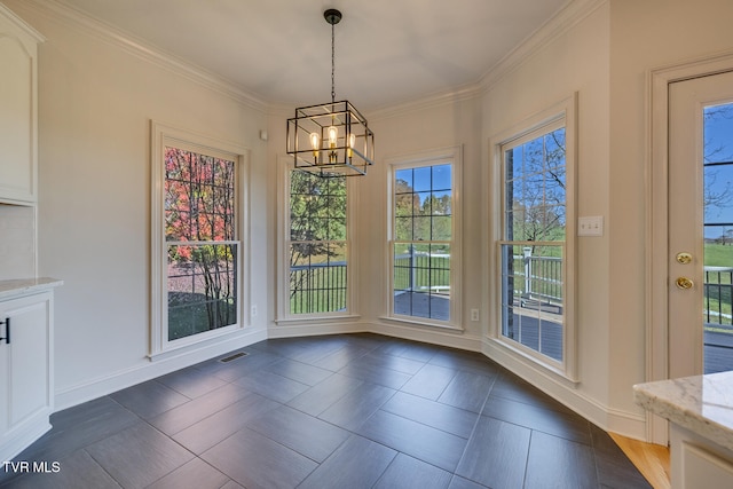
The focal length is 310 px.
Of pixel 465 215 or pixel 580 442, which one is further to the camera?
pixel 465 215

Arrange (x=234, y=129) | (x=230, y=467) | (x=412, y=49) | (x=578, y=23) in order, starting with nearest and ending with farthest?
1. (x=230, y=467)
2. (x=578, y=23)
3. (x=412, y=49)
4. (x=234, y=129)

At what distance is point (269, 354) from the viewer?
329 centimetres

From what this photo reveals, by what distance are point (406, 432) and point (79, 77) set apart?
3.46 metres

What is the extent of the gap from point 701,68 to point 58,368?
4.56m

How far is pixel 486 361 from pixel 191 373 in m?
2.84

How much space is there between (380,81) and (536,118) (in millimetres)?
1605

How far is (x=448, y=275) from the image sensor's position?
3.60 metres

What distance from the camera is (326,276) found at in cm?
404

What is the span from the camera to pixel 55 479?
5.24 feet

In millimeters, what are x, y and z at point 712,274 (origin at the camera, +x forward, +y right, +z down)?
(1782, 2003, 172)

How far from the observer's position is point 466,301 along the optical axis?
3461 millimetres

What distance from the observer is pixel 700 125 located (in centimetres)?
180

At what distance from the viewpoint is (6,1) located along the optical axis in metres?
2.04

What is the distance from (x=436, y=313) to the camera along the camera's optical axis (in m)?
3.70

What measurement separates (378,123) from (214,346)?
3.23 m

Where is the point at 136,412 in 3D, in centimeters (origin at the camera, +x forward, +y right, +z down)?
(220, -163, 120)

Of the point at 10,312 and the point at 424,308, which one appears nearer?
the point at 10,312

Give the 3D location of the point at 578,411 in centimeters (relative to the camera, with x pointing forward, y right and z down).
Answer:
(218, 150, 118)

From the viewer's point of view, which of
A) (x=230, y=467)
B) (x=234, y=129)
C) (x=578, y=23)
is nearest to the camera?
(x=230, y=467)

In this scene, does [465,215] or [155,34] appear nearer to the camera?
[155,34]

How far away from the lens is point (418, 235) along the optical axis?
380cm

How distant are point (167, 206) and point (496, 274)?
3273 millimetres
